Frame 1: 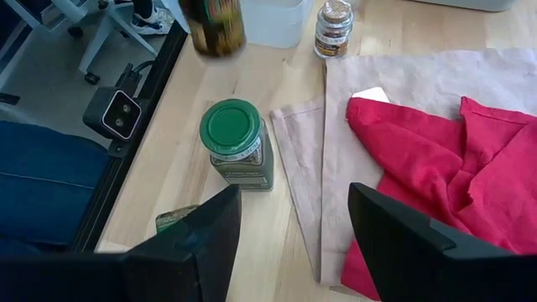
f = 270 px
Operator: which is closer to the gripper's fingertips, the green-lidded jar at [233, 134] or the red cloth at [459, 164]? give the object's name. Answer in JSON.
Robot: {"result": "green-lidded jar"}
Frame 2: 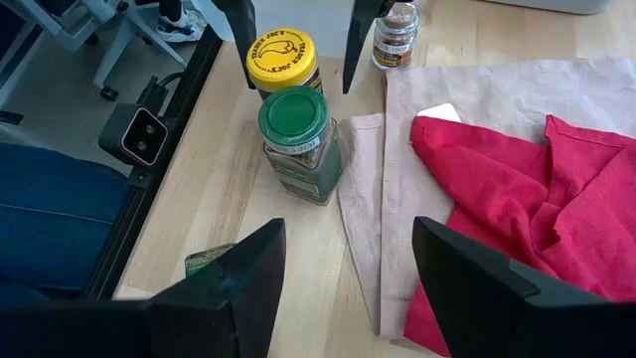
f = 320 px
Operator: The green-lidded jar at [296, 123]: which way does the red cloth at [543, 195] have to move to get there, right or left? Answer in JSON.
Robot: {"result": "left"}
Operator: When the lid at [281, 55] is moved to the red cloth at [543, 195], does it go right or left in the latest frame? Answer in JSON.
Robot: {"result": "right"}
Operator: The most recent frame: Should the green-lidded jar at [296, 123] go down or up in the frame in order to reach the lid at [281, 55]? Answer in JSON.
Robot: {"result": "up"}
